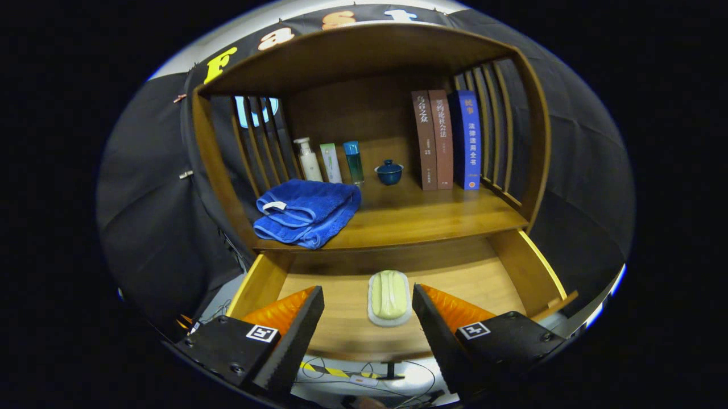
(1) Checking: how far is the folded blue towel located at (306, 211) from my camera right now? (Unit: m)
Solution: About 0.305 m.
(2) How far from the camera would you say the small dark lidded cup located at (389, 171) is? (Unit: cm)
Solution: Estimated at 44.2 cm.
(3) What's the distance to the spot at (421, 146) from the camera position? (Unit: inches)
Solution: 14.4 in, roughly.
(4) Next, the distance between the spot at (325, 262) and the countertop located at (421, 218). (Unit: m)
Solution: The distance is about 0.245 m.
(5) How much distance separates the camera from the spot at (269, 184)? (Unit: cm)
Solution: Looks like 39.0 cm.
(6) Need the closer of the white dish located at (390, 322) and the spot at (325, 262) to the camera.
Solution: The nearer one is the white dish located at (390, 322).
